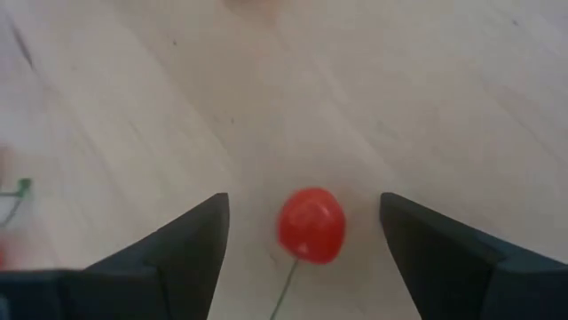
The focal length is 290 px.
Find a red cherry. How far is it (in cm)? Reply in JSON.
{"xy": [312, 217], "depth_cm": 9.9}
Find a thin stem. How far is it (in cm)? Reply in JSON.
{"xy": [282, 296], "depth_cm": 11.3}
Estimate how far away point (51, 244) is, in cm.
13.2
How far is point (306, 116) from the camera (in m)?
0.12
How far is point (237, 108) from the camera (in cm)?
12.5
